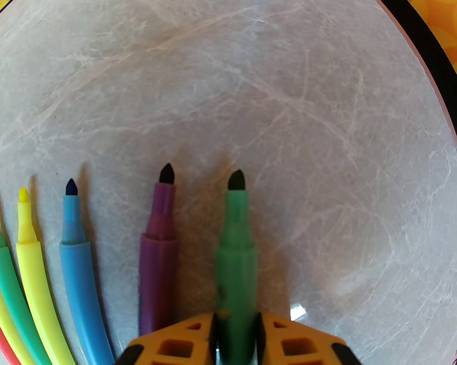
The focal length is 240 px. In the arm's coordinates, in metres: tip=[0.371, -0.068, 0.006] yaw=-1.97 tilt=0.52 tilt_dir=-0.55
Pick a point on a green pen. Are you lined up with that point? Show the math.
Green pen: pixel (236, 256)
Where the gripper would land: (235, 315)
Error right in the image ≈ -0.001 m
Error up in the image ≈ 0.028 m
Image right, in the arm's axes = (cos(yaw), sin(yaw)) = (cos(-1.97), sin(-1.97)) = (-0.389, -0.921)
Image up, in the arm's axes = (-sin(yaw), cos(yaw)) = (0.921, -0.389)
Move = error right × image right + error up × image up = -0.001 × (-0.389, -0.921) + 0.028 × (0.921, -0.389) = (0.026, -0.010) m
Goal = tip + move = (0.371, -0.068) + (0.026, -0.010) = (0.397, -0.078) m
Distance to move = √(0.026² + (-0.010)²) = 0.028 m
Lined up (within 0.02 m)? 0.028 ≥ 0.02, so no
